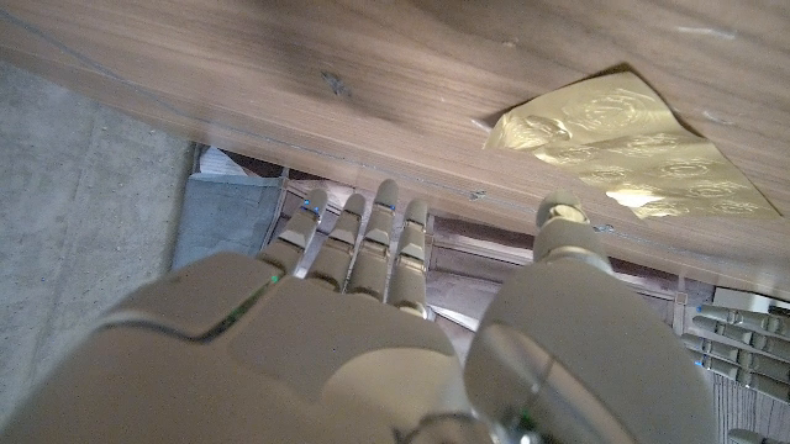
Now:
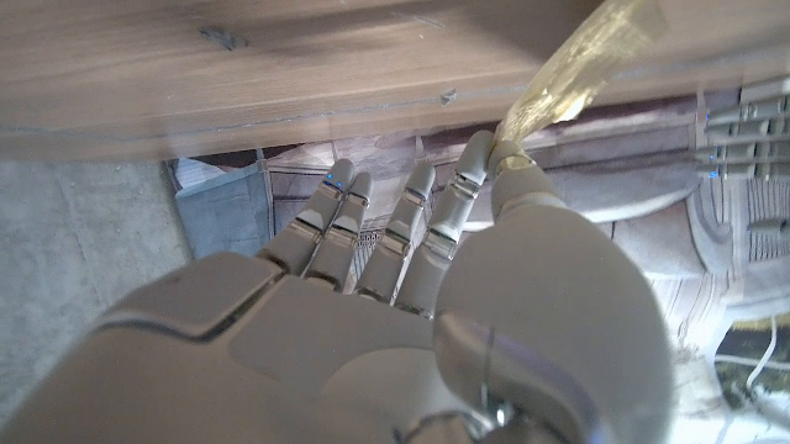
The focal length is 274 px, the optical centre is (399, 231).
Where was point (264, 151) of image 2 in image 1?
[291, 171]
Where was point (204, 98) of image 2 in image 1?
[279, 113]
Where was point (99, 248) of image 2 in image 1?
[93, 193]
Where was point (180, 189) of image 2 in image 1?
[198, 172]
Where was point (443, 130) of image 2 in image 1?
[457, 219]
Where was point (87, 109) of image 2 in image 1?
[176, 81]
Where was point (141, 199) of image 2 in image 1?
[157, 165]
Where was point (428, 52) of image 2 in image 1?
[482, 157]
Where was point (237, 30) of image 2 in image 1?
[349, 83]
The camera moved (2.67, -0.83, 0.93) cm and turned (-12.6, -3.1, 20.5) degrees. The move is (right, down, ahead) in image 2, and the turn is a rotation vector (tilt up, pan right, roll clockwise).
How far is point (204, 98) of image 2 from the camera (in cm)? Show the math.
Same point in image 1: (279, 113)
Lens distortion: small, but non-square pixels can throw off triangulation
Depth ≈ 23.5 cm
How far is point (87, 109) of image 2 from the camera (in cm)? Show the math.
Same point in image 1: (176, 81)
Lens distortion: small, but non-square pixels can throw off triangulation
Depth ≈ 22.5 cm
